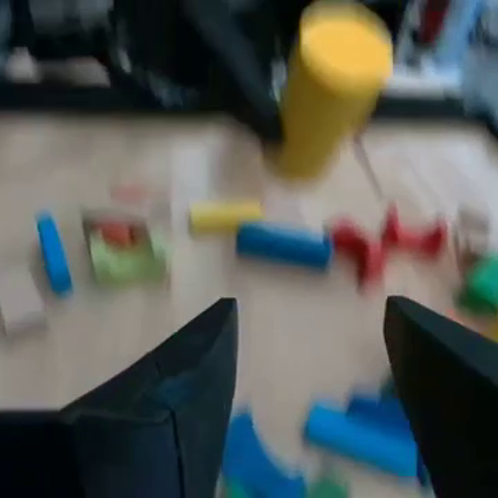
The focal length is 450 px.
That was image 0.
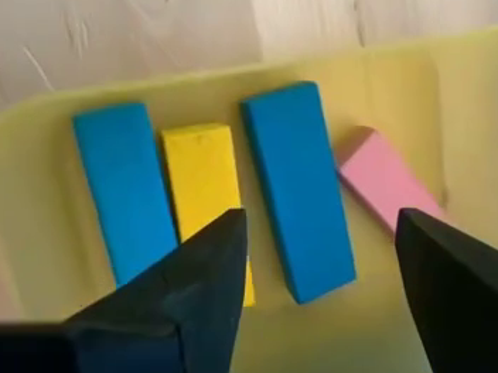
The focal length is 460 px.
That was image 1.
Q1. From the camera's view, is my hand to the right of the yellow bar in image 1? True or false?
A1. true

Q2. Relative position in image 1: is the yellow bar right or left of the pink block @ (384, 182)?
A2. left

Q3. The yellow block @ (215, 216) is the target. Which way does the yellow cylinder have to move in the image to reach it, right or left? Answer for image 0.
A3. left

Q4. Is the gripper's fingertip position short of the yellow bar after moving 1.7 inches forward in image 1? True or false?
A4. true

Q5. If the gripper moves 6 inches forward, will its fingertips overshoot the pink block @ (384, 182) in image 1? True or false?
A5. true

